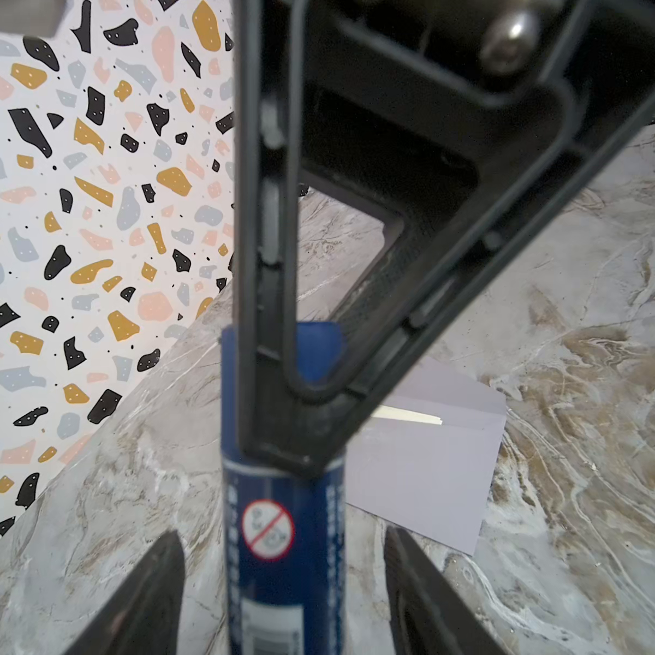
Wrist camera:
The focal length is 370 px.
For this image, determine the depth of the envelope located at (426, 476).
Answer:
0.303 metres
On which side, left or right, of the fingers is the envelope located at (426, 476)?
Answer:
right
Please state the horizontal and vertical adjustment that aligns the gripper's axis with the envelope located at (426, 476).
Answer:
0.120 metres to the right; 0.139 metres down
